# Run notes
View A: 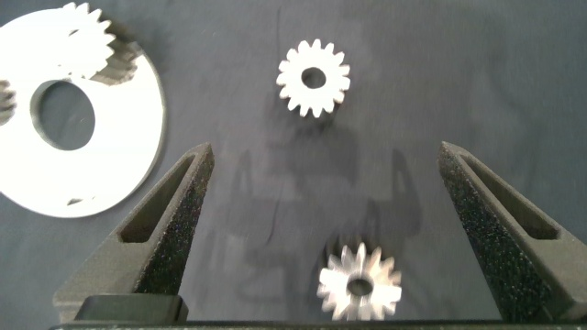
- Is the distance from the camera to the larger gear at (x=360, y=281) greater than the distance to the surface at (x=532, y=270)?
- Yes.
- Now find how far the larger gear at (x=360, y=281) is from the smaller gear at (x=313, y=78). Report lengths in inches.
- Roughly 5 inches.
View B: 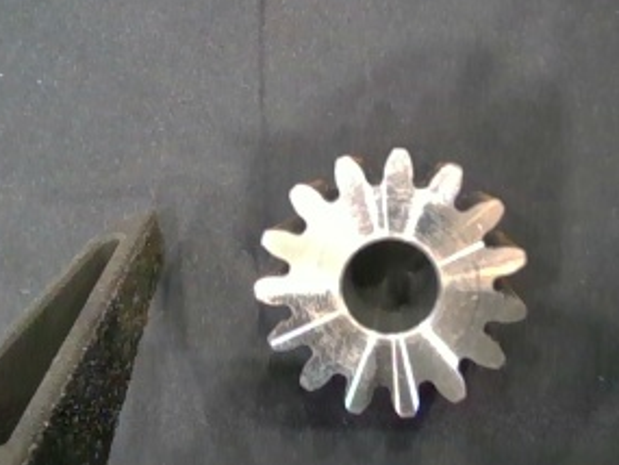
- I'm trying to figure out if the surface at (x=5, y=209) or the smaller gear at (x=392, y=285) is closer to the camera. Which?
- The smaller gear at (x=392, y=285) is nearer.
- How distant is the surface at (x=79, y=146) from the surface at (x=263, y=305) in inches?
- I get 2 inches.
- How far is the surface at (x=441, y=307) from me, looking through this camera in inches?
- It's 4 inches away.
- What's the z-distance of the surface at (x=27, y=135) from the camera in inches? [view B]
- Close to 5 inches.
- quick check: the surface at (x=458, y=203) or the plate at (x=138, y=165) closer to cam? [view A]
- The surface at (x=458, y=203) is nearer.
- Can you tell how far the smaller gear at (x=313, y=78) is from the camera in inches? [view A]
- I'd estimate 8 inches.
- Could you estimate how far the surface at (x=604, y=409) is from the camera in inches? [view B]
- The camera is 5 inches from the surface at (x=604, y=409).
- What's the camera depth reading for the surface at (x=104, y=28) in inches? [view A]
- 7 inches, roughly.
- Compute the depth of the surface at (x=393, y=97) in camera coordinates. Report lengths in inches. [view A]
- Around 8 inches.
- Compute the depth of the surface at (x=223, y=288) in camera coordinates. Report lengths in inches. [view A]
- 8 inches.
